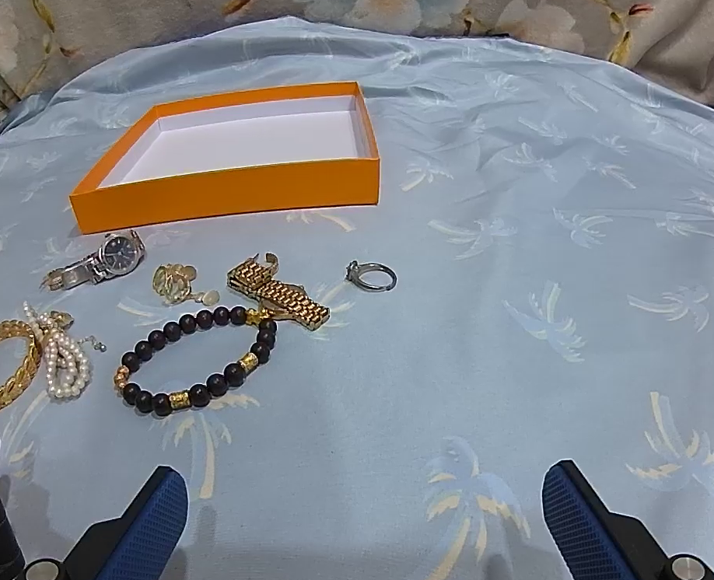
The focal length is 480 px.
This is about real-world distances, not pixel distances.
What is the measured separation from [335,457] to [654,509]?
0.115m

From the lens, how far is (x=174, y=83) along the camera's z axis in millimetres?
523

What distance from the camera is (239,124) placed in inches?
17.53

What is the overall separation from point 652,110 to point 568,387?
50.1 cm

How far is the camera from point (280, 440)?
164 millimetres

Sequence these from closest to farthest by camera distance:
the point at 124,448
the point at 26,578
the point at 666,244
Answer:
the point at 26,578 → the point at 124,448 → the point at 666,244

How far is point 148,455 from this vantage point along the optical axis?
0.157m

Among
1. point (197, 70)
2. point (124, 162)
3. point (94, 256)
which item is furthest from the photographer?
point (197, 70)

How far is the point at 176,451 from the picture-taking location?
0.159 metres

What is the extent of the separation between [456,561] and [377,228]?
19.5 cm

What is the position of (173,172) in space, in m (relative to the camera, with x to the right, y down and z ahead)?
(-0.147, -0.097, 0.363)

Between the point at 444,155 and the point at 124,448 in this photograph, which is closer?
the point at 124,448

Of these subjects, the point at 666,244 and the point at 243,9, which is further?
the point at 243,9

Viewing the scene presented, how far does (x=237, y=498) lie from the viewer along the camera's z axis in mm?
144

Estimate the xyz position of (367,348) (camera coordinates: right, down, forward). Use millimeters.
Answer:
(4, 24, 201)

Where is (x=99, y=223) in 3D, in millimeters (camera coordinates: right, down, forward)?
(-174, -49, 292)

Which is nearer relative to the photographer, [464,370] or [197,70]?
[464,370]

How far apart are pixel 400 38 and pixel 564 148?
0.246m

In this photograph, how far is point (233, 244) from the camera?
27.2 centimetres

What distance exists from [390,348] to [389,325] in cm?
1.4

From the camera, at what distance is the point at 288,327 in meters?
0.212

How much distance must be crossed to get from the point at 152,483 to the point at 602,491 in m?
0.141

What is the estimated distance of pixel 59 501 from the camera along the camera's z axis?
0.139m
